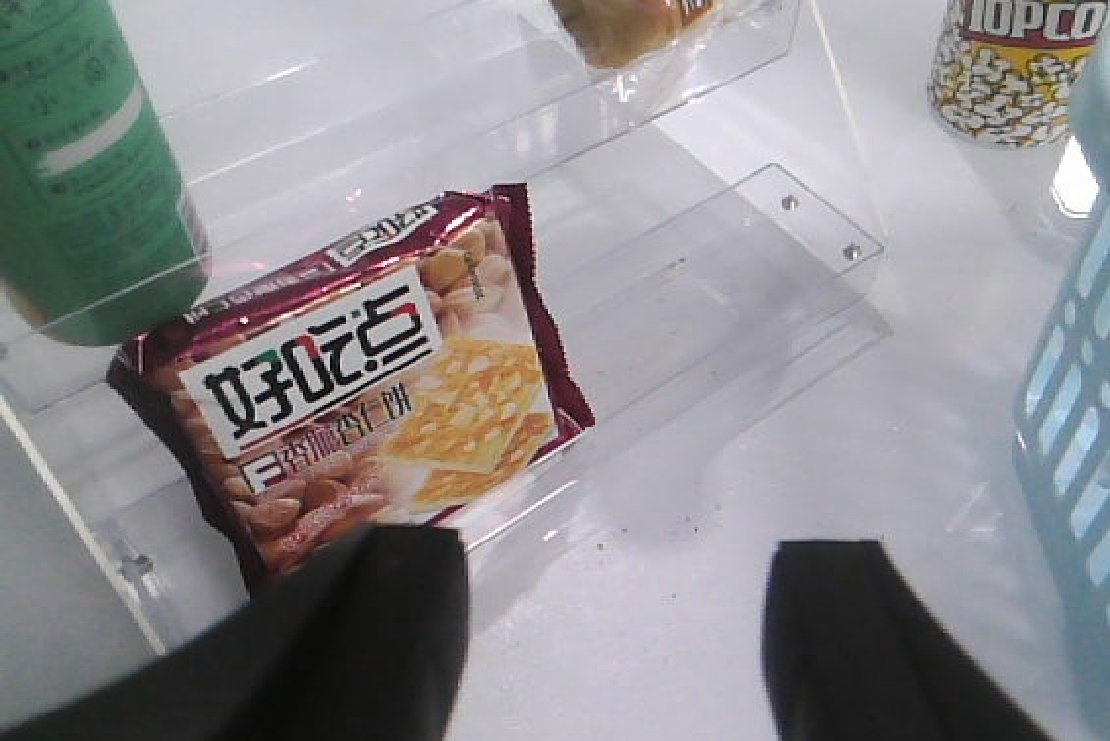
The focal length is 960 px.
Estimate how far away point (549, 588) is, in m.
0.386
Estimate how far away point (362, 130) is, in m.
0.548
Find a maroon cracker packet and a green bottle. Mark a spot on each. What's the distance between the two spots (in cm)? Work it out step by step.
Maroon cracker packet: pixel (378, 380), depth ≈ 32.7 cm
Green bottle: pixel (103, 240), depth ≈ 29.1 cm
Gap across the image ≈ 8.4 cm
Depth gap = 32.7 - 29.1 = 3.6 cm
Distance = √(gap across the image² + depth gap²) = √(8.4² + 3.6²) = 9.1 cm
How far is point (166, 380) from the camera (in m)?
0.288
